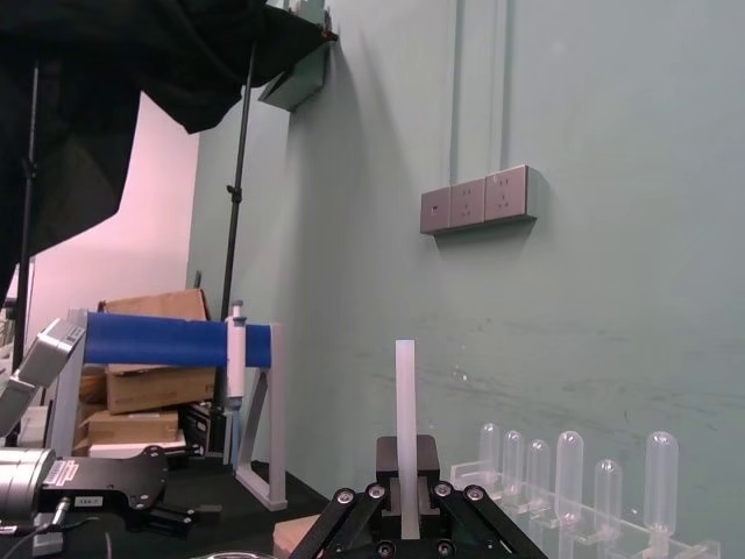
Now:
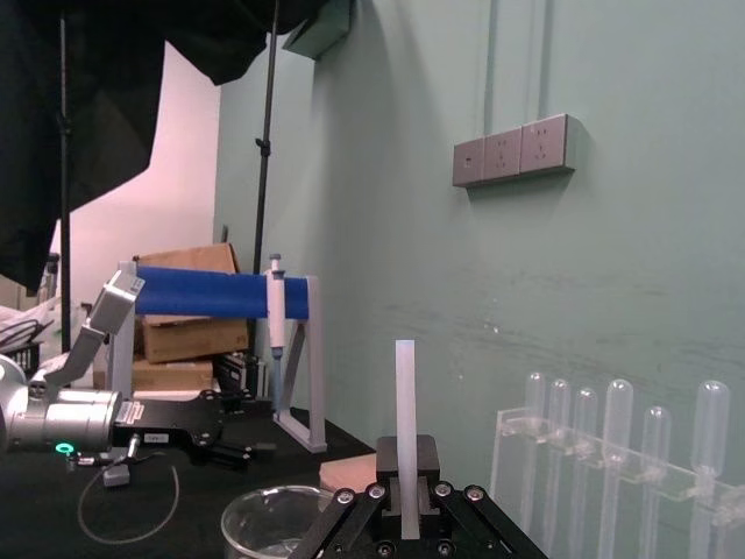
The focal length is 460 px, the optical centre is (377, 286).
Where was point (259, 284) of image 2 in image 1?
[219, 331]
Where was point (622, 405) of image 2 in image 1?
[573, 459]
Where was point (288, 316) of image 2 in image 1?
[249, 364]
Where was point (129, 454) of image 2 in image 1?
[54, 521]
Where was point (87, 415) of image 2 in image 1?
[11, 477]
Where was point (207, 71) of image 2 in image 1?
[181, 120]
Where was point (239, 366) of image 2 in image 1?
[205, 416]
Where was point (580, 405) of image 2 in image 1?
[532, 459]
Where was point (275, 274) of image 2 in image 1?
[236, 321]
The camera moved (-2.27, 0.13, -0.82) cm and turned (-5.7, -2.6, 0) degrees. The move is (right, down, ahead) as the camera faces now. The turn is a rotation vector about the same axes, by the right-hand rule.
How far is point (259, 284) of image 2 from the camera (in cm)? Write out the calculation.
In image 1: (219, 331)
Lens distortion: small
With the camera's turn undone = (219, 331) rotated by (5.7, 2.6, 0) degrees = (243, 285)
Parallax in x = 243 - 259 = -16 px
Pixels from centre = 243 - 377 = -134 px
Depth = (focal length * move right - pixels from centre * move ahead) / parallax = (460 * (-2.27) - (-134) * (-0.82)) / (-16) = (-1044.2 - 109.88) / (-16) = -1154.08 / (-16) = 72.1 cm
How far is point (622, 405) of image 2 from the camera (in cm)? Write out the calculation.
In image 1: (573, 459)
Lens distortion: small
With the camera's turn undone = (573, 459) rotated by (5.7, 2.6, 0) degrees = (591, 411)
Parallax in x = 591 - 622 = -31 px
Pixels from centre = 591 - 377 = 214 px
Depth = (focal length * move right - pixels from centre * move ahead) / parallax = (460 * (-2.27) - 214 * (-0.82)) / (-31) = (-1044.2 - (-175.48)) / (-31) = -868.72 / (-31) = 28.0 cm
